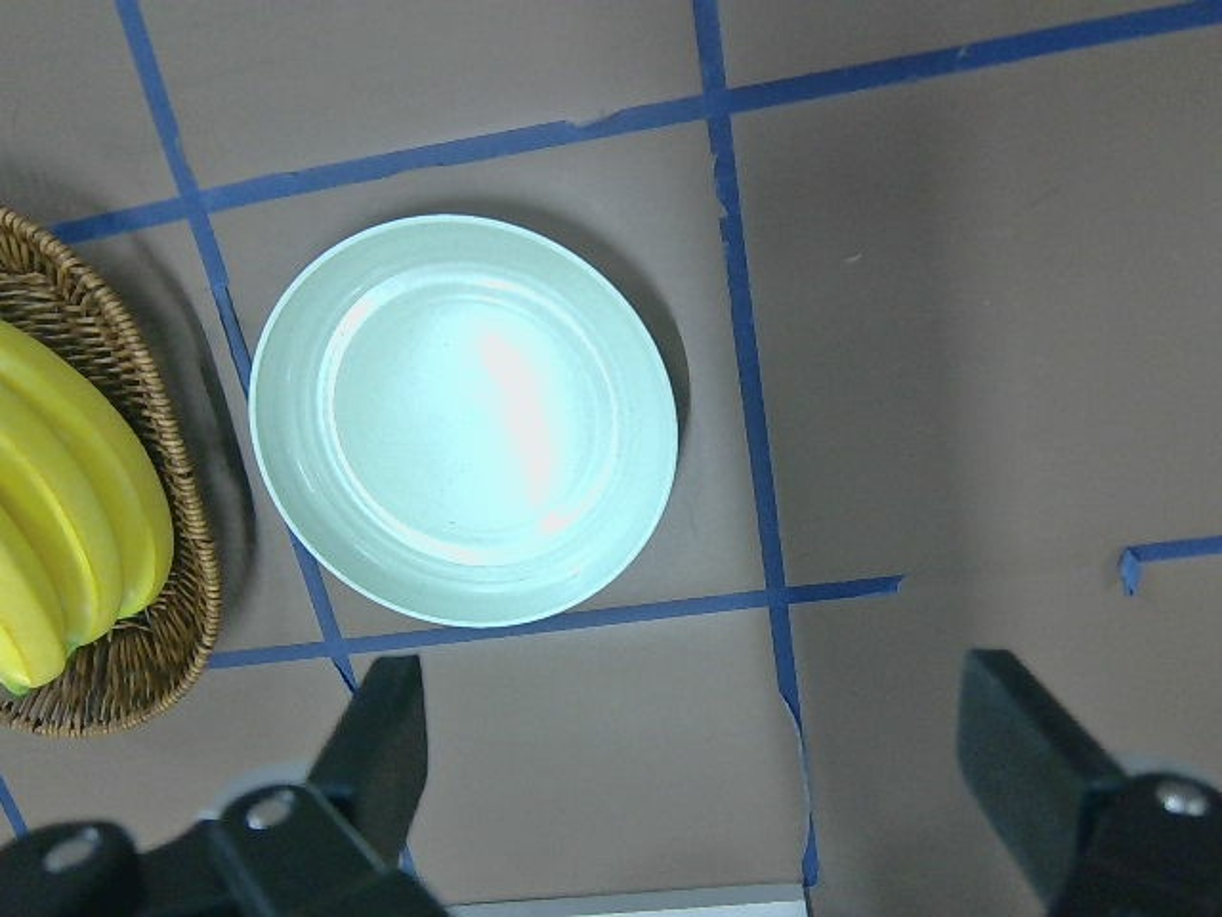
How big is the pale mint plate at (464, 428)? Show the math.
Real size ≈ 19.6 cm
Edge pixels: (251, 421), (674, 421)
Apparent size = 674 - 251 = 423 px
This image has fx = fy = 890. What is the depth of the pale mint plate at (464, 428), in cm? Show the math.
Distance = focal length × real size / apparent size = 890 × 19.6 / 423 = 41.2 cm
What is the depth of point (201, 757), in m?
0.518
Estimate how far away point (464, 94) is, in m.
0.378
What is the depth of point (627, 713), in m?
0.485
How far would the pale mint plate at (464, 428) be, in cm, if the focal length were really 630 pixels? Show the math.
Distance = focal length × real size / apparent size = 630 × 19.6 / 423 = 29.2 cm
